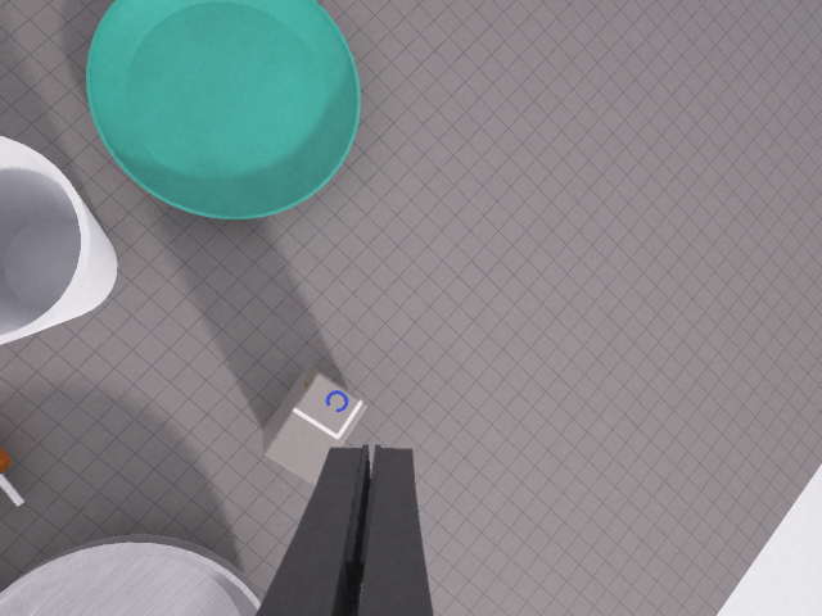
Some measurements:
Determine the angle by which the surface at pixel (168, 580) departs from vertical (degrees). 90°.
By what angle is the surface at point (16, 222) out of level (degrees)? 83°.
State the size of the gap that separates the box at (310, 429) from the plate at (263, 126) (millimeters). 83 mm.
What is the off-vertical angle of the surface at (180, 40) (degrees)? 90°.
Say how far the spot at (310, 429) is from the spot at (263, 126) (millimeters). 170 mm.
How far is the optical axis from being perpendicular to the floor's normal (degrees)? 76°.
